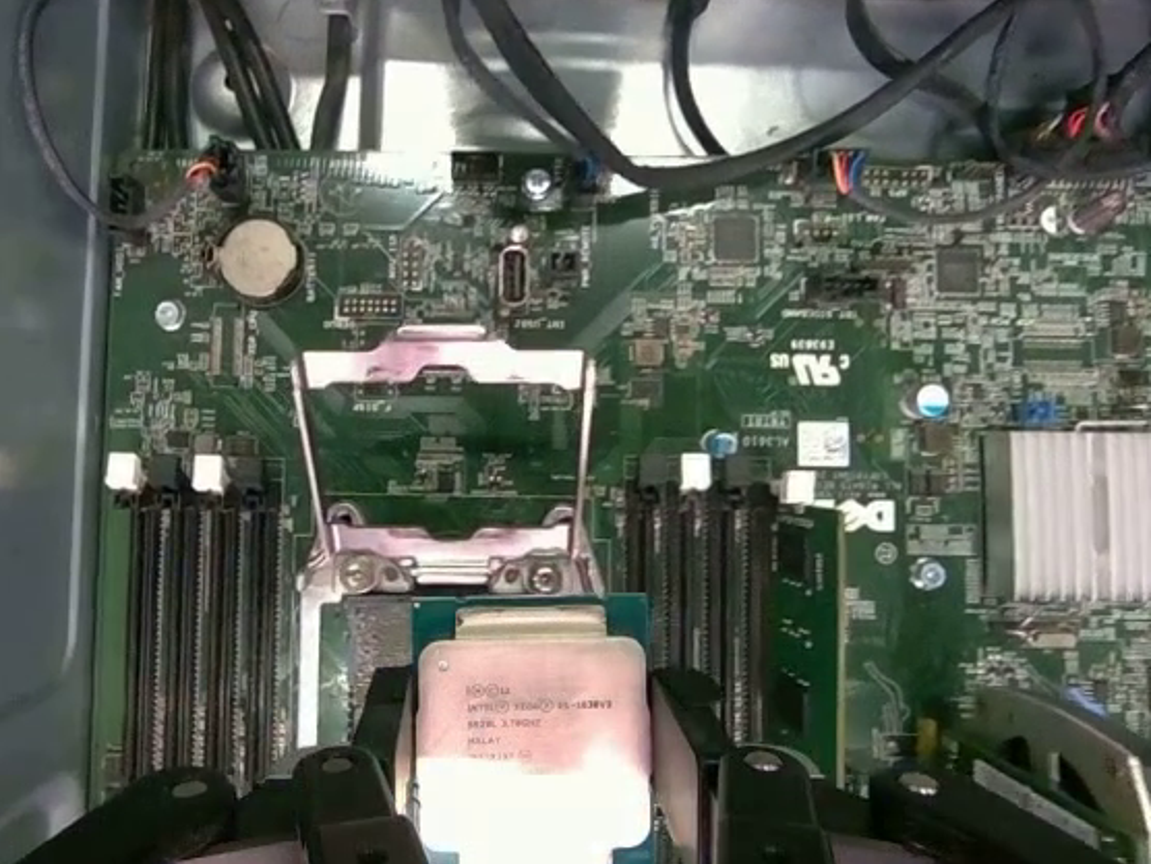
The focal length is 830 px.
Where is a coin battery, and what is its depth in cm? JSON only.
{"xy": [257, 257], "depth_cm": 20.8}
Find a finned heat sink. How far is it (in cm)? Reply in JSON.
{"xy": [1069, 512], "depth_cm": 19.5}
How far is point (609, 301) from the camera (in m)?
0.21
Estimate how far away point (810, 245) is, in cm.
21.3
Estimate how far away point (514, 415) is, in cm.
21.0
